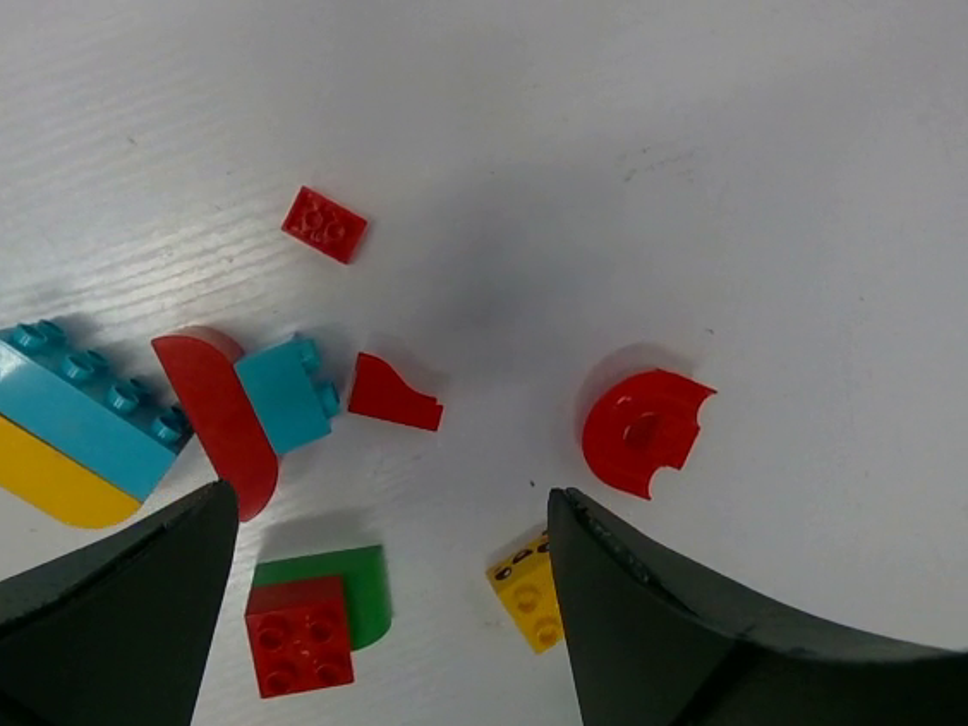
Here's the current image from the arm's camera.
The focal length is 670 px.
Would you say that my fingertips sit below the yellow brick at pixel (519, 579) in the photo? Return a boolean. False
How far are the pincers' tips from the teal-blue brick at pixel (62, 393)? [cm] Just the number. 11.3
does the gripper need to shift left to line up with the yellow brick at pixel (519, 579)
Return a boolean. False
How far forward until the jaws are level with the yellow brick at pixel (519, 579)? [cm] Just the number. 3.0
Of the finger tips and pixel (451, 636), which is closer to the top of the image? The finger tips
